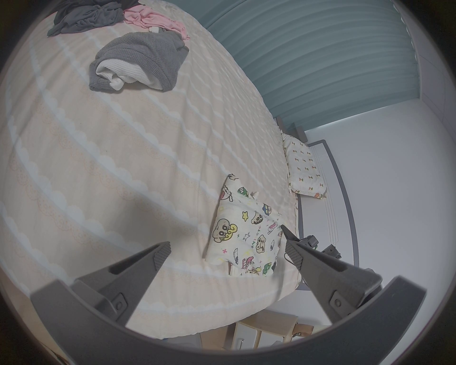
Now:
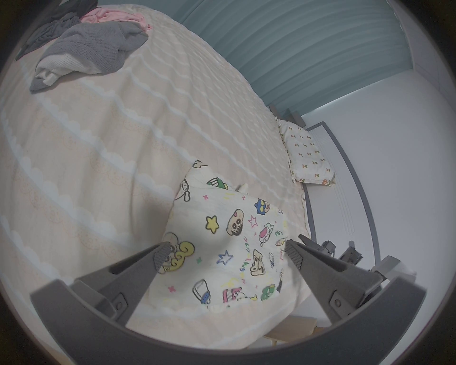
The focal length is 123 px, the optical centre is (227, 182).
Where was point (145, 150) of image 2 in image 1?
[203, 165]
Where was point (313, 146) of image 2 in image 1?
[311, 162]
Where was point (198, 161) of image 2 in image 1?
[232, 175]
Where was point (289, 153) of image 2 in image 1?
[289, 166]
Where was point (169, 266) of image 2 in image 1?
[224, 237]
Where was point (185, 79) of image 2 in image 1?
[219, 101]
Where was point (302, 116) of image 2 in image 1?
[305, 131]
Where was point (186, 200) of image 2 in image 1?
[230, 201]
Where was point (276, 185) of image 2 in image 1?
[275, 194]
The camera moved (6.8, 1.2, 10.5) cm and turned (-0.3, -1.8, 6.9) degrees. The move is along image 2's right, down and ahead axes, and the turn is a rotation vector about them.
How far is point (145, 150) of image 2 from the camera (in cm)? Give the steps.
Same point in image 1: (203, 165)
Lens distortion: too large to triangulate
Depth by eye ≈ 15.2 cm
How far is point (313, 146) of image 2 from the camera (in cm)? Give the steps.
Same point in image 1: (311, 162)
Lens distortion: too large to triangulate
Depth by eye ≈ 93.6 cm
